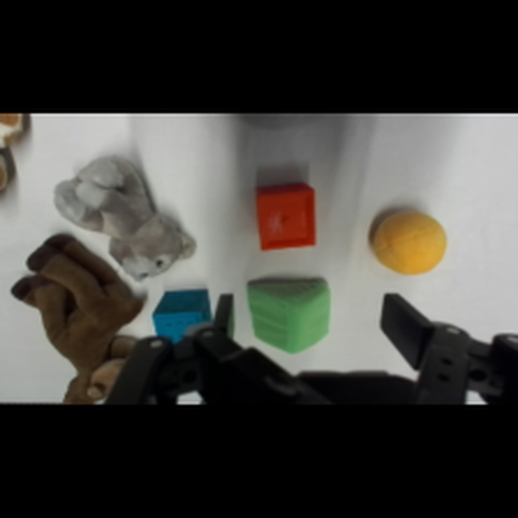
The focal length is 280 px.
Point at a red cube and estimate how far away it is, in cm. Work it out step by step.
Location: (285, 216)
Opposite edges: (257, 217), (312, 214)
Apparent size = √((312 − 257)² + (217 − 214)²) = 55 px
Physical size ≈ 5.5 cm
Depth = focal length × physical size / apparent size = 280 × 5.5 / 55 = 28.0 cm
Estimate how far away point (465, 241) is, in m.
0.342
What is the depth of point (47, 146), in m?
0.299
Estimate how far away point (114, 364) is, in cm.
36.0
